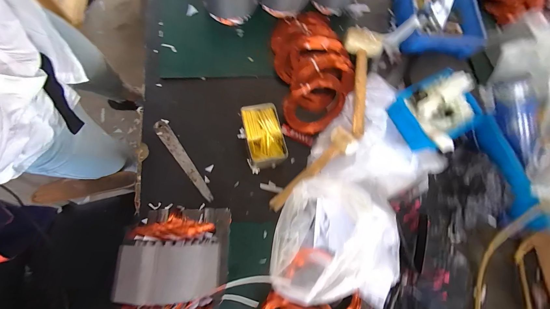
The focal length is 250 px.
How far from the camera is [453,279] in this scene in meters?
0.547

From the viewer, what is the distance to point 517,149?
53.0cm

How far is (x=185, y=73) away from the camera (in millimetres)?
653

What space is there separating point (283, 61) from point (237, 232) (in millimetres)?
455

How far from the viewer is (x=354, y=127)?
0.581 metres

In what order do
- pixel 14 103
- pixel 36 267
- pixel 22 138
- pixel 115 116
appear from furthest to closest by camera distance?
pixel 115 116, pixel 36 267, pixel 22 138, pixel 14 103

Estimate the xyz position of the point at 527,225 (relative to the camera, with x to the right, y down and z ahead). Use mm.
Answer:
(533, 151, 521)

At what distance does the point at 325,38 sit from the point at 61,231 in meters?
1.049

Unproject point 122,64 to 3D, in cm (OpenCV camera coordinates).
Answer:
(-91.7, -54.4, 148.7)

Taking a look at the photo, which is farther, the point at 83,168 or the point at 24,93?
the point at 83,168

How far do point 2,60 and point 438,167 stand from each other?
837 millimetres

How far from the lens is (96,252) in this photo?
882 mm

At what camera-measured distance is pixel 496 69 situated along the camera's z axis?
0.571m

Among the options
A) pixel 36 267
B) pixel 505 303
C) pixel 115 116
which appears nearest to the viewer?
pixel 505 303

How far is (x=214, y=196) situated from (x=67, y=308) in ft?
2.190

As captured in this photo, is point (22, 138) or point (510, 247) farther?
point (510, 247)

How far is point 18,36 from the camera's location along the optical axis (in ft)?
1.093

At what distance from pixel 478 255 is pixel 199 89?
764mm

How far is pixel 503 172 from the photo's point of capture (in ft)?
1.789

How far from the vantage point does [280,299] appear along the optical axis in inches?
19.17

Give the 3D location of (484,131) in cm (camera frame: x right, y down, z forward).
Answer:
(48.1, -5.2, 56.6)

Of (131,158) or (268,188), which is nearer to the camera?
(268,188)

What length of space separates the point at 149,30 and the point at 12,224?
24.26 inches
